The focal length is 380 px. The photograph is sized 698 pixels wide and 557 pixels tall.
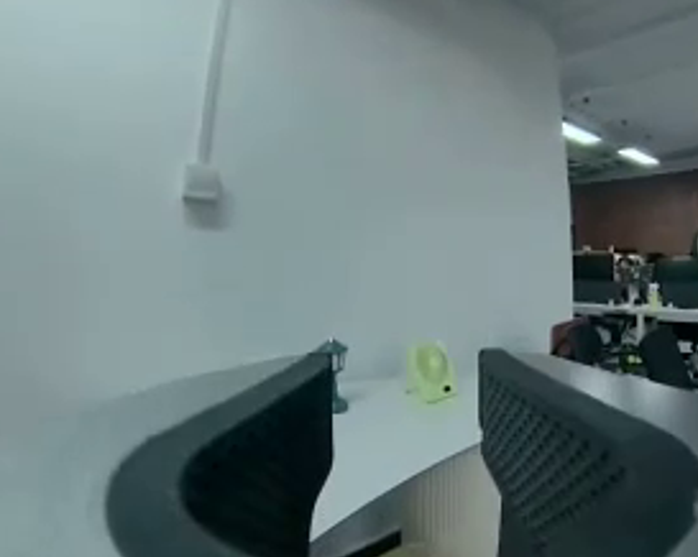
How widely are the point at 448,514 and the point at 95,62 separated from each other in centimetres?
153.9

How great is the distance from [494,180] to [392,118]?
2.169 ft

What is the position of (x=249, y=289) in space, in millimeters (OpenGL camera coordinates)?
(-288, -38, -1143)

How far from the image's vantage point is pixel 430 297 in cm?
151.8

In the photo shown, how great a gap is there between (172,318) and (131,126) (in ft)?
1.69

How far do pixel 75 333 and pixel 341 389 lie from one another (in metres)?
0.76

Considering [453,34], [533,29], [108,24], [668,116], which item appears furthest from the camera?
[668,116]

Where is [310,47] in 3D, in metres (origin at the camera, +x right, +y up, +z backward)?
(-0.151, 0.765, -1.144)

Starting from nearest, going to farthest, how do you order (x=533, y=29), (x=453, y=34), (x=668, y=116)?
(x=453, y=34) < (x=533, y=29) < (x=668, y=116)

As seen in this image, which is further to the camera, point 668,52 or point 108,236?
point 668,52

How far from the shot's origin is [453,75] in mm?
1512

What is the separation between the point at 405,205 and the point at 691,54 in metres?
3.07

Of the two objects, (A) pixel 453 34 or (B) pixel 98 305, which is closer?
(B) pixel 98 305

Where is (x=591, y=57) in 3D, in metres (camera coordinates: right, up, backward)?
(2.014, 1.749, -2.429)

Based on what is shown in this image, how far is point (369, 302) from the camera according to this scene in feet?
4.49

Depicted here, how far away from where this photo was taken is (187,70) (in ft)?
3.15

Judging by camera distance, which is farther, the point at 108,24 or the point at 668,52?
the point at 668,52

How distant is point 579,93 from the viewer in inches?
125.25

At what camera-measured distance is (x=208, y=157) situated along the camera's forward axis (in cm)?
103.3

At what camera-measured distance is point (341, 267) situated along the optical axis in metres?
1.29

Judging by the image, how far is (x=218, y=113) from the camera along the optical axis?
1028 millimetres

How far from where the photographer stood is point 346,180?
1.27 m

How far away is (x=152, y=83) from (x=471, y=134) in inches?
51.50
